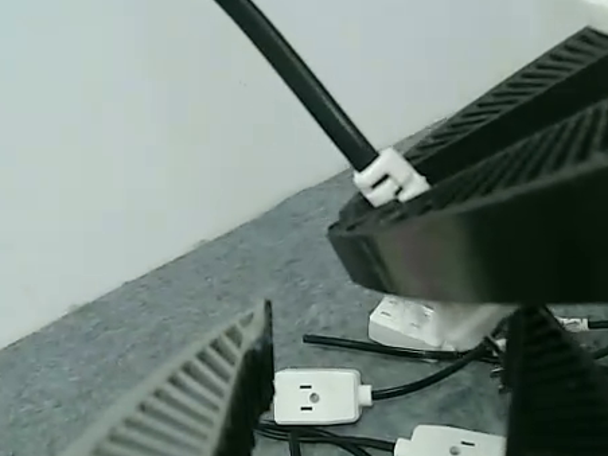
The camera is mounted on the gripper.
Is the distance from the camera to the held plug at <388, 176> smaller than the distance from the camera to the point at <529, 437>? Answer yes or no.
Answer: No.
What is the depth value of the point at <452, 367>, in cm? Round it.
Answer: Somewhere near 36 centimetres.
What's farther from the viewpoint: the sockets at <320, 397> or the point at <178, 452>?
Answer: the sockets at <320, 397>
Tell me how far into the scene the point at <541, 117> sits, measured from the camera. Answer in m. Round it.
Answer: Maybe 0.12 metres.
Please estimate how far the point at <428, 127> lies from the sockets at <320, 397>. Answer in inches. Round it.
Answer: About 17 inches apart.
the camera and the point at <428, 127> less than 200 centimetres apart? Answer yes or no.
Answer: Yes.
